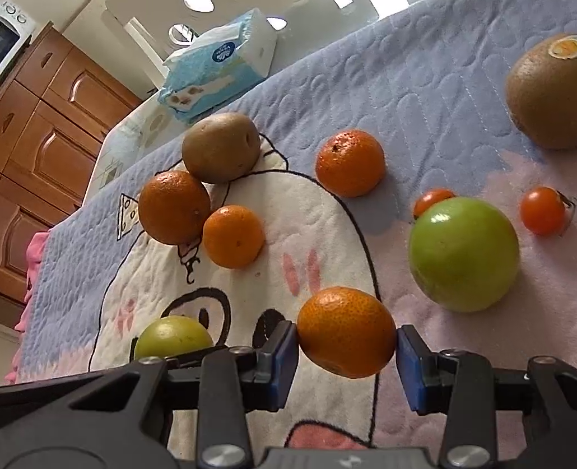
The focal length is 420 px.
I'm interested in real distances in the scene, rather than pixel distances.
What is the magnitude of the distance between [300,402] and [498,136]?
0.180 m

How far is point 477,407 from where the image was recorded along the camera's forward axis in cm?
6.7

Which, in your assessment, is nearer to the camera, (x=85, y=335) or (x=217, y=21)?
(x=85, y=335)

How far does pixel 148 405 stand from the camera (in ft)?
0.244

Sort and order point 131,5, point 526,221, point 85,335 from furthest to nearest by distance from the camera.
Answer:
point 131,5, point 85,335, point 526,221

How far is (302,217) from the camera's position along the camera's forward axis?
26.7cm

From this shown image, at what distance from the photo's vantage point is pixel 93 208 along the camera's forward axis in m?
0.466

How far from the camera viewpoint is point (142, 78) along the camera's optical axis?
1.875 m

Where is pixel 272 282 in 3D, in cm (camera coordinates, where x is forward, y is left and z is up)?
(25.8, 1.0, -3.0)

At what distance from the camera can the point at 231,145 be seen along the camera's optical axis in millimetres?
302

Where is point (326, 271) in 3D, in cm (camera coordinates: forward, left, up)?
(23.7, -2.2, -2.1)

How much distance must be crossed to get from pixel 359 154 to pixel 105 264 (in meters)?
0.303

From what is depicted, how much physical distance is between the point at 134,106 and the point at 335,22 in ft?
5.415

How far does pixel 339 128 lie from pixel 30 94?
1534 millimetres

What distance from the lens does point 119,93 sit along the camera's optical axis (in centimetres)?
175.0

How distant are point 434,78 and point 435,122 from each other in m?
0.040

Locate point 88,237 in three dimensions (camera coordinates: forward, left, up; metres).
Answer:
(0.452, 0.235, -0.003)

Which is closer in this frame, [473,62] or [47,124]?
[473,62]

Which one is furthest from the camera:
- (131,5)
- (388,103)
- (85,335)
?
(131,5)

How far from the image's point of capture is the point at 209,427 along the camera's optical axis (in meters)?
0.066

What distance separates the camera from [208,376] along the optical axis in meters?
0.085

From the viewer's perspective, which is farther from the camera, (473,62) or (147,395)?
(473,62)

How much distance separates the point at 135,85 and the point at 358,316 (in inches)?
81.26
